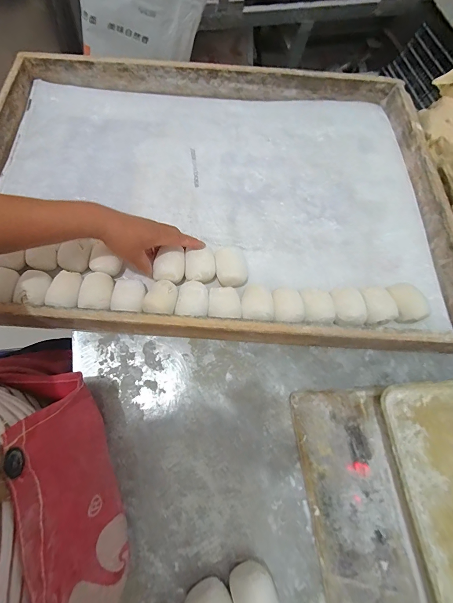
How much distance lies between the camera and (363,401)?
17.54 inches

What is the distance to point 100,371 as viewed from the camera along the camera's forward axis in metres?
0.46

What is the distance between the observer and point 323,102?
0.69 m

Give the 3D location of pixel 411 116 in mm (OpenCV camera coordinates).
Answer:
(347, -362, 618)

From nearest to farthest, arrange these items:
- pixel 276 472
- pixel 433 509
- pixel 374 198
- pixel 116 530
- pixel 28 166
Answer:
pixel 116 530, pixel 433 509, pixel 276 472, pixel 28 166, pixel 374 198

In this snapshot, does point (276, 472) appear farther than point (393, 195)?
No

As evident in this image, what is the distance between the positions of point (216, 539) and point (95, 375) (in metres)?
0.26

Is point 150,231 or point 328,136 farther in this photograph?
point 328,136

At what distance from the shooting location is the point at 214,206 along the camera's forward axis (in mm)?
566

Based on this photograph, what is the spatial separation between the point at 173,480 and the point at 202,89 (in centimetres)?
72.8

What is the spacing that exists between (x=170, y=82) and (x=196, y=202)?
0.997 feet

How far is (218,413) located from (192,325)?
0.449ft

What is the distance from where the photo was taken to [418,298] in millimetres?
537

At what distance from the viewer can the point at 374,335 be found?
471 millimetres

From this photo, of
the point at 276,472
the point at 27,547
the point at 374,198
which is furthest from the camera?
the point at 374,198

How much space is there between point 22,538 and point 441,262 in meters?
0.64

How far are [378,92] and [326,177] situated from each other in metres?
0.24

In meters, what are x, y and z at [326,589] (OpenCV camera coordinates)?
(0.108, 0.329, 0.439)

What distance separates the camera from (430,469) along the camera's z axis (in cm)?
41.5

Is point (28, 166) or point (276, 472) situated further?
point (28, 166)

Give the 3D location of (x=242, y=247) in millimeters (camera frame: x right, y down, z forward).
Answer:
(23, -101, 554)

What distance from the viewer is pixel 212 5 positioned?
108.5cm

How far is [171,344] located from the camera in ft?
1.60
